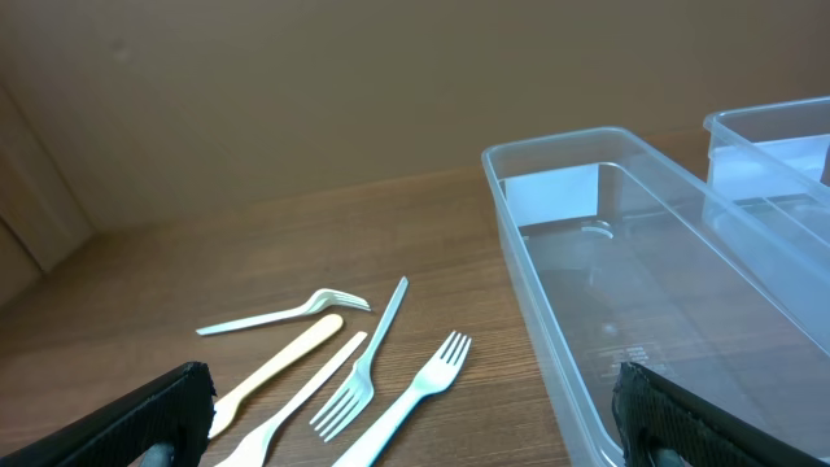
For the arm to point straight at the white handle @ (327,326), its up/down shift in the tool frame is 162 mm down.
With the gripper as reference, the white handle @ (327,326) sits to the left.
